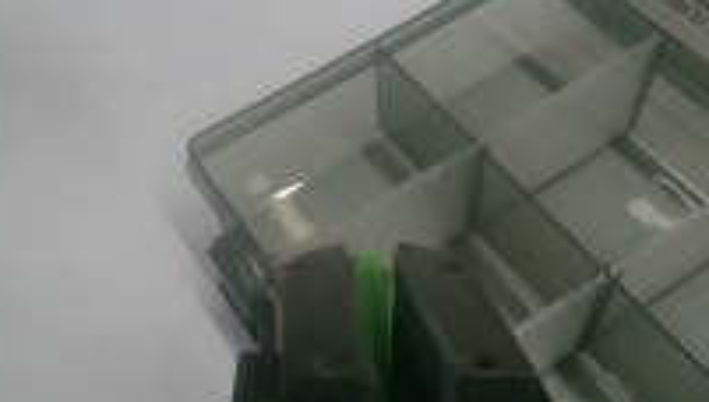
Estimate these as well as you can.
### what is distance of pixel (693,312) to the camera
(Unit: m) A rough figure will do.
approximately 0.22 metres

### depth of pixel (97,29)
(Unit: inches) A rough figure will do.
approximately 12 inches

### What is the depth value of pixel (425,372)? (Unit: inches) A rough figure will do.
approximately 3 inches

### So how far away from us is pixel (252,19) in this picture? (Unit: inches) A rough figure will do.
approximately 12 inches

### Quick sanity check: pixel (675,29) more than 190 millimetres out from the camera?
yes

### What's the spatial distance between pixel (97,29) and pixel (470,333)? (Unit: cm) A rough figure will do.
approximately 27 centimetres

